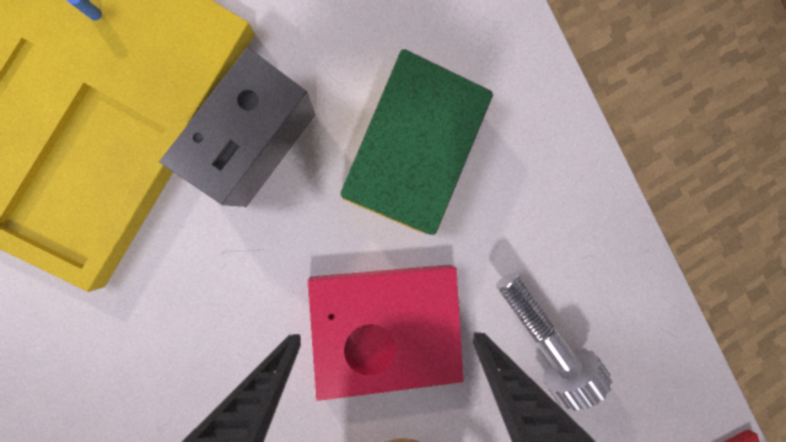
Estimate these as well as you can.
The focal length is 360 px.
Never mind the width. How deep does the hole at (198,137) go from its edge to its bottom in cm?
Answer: 0.3 centimeters
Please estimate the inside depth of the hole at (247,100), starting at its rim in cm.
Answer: 0.5 centimeters
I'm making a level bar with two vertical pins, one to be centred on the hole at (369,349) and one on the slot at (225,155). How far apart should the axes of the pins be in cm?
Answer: 13.5 centimeters
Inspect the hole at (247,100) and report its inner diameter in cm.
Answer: 1.1 centimeters
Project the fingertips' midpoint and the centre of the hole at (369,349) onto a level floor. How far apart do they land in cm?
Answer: 2.8 centimeters
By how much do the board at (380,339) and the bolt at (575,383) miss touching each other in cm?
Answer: 2.4 centimeters
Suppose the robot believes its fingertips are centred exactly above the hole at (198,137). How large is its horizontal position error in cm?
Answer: 13.0 centimeters
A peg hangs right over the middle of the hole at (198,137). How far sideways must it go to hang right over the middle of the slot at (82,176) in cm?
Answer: 7.5 centimeters
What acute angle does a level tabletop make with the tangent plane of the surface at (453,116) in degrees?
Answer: 0 degrees
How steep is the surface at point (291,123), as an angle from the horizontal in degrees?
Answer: 89 degrees
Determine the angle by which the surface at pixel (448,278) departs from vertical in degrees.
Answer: 90 degrees
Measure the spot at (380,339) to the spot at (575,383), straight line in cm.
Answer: 12.3 centimeters
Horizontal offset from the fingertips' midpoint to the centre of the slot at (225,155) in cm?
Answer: 11.5 centimeters
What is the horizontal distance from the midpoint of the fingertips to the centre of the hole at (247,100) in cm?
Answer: 13.1 centimeters
